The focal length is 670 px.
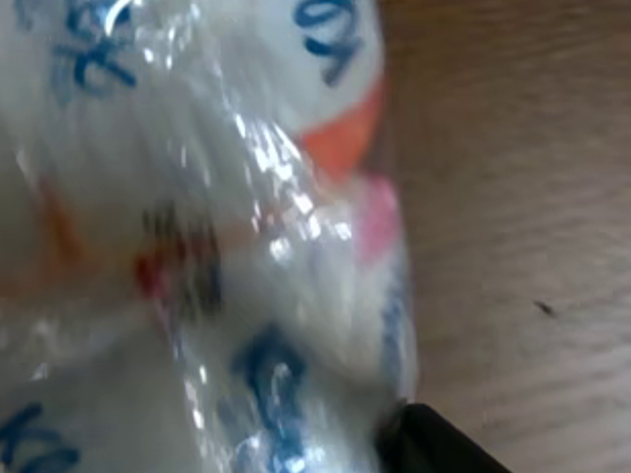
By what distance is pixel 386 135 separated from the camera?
0.401 feet

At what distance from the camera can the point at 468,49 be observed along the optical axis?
12.4 cm

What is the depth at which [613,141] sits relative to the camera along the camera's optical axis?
135mm

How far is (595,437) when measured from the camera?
6.34 inches

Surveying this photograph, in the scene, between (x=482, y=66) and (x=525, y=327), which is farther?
(x=525, y=327)

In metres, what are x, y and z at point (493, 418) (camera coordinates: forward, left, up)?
(0.155, -0.039, -0.040)

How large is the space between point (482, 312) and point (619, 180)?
0.122ft

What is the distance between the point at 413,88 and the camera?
0.125m

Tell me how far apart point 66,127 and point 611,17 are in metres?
0.099

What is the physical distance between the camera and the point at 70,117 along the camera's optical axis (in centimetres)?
8.0

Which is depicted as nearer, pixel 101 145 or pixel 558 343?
pixel 101 145

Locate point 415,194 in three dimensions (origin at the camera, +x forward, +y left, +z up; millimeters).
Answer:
(132, -19, 8)

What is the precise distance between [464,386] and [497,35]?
0.242ft

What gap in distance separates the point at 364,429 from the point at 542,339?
0.082 m

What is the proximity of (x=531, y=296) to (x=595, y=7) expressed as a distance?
5.8 cm

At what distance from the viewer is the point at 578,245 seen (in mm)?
142

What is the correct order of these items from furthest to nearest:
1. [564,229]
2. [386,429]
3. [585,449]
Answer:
[585,449], [564,229], [386,429]

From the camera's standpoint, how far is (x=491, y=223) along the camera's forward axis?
0.137 m

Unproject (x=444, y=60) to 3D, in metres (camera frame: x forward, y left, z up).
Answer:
(0.124, -0.023, 0.032)

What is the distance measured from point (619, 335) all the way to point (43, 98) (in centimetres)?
12.8

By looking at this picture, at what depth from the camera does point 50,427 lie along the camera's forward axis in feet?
0.223

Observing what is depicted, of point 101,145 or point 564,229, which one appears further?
point 564,229

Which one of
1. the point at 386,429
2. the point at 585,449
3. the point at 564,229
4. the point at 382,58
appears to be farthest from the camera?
the point at 585,449
